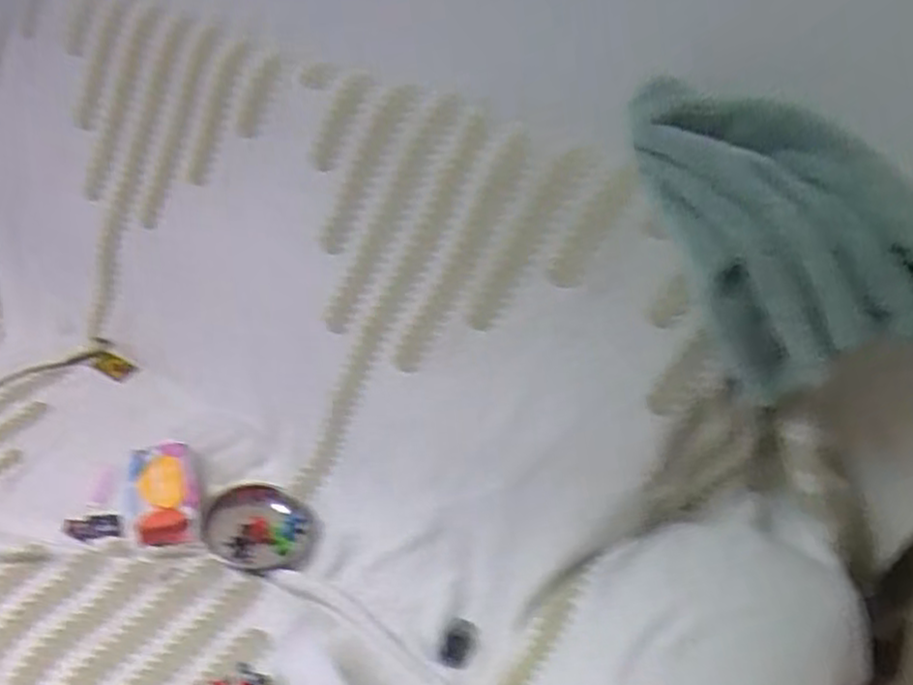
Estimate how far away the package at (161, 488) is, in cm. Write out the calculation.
Opposite edges: (166, 442), (166, 547)
Physical size ≈ 17.6 cm
Size in the image = 547 − 442 = 105 px
Focal length ≈ 780 px
Distance from the camera = focal length × physical size / size in the image = 780 × 17.6 / 105 = 130.7 cm
